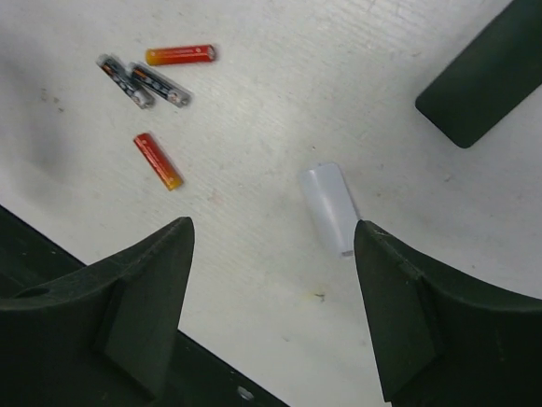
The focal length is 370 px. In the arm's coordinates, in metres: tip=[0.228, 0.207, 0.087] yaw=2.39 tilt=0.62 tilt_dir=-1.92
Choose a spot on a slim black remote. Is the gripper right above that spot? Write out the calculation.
Slim black remote: pixel (506, 62)
Going straight down, the gripper lands at: (312, 171)
Offset right in the image ≈ 0.096 m
Offset up in the image ≈ 0.066 m
Image right, in the arm's axes = (cos(yaw), sin(yaw)) = (cos(2.39), sin(2.39)) = (-0.731, 0.683)
Image up, in the arm's axes = (-sin(yaw), cos(yaw)) = (-0.683, -0.731)
Move = offset right · image right + offset up · image up = 0.096 · (-0.731, 0.683) + 0.066 · (-0.683, -0.731) = (-0.115, 0.017) m
Target = tip + move = (0.228, 0.207) + (-0.115, 0.017) = (0.113, 0.224) m
Distance to move = √((-0.115)² + 0.017²) = 0.116 m
Lined up (within 0.02 m)? 0.116 ≥ 0.02, so no
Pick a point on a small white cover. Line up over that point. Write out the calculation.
Small white cover: pixel (326, 206)
Going straight down, the gripper lands at: (312, 171)
Offset right in the image ≈ 0.011 m
Offset up in the image ≈ -0.023 m
Image right, in the arm's axes = (cos(yaw), sin(yaw)) = (cos(2.39), sin(2.39)) = (-0.731, 0.683)
Image up, in the arm's axes = (-sin(yaw), cos(yaw)) = (-0.683, -0.731)
Move = offset right · image right + offset up · image up = 0.011 · (-0.731, 0.683) + (-0.023) · (-0.683, -0.731) = (0.008, 0.024) m
Target = tip + move = (0.228, 0.207) + (0.008, 0.024) = (0.236, 0.231) m
Distance to move = √(0.008² + 0.024²) = 0.025 m
Lined up to begin with (within 0.02 m)? 0.025 ≥ 0.02, so no
